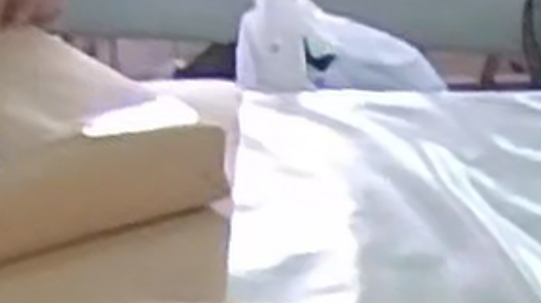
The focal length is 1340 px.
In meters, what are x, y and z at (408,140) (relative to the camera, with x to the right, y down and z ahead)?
(0.119, -0.010, 1.164)

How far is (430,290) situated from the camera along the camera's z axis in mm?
925

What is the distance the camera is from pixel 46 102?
1.03 meters

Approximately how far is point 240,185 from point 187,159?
0.07 meters

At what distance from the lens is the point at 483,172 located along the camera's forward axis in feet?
3.60

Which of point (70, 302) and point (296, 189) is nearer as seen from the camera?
point (70, 302)

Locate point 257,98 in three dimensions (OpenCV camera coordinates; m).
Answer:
(-0.012, -0.048, 1.228)

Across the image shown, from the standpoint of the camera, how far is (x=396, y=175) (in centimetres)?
108.4

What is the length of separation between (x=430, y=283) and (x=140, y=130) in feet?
0.83

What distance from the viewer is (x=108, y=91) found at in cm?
111.6

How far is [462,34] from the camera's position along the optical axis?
6.917 ft

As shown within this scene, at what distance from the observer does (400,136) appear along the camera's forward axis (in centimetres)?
117.6

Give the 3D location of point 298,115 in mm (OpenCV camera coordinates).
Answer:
(25, -32, 1200)

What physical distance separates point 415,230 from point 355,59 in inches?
17.58

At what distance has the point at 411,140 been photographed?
1.17 m

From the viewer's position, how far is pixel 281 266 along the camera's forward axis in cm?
96.9

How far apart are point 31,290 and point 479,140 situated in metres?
0.42

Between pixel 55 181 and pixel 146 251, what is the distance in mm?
85

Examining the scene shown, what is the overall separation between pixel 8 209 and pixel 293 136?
1.017 feet
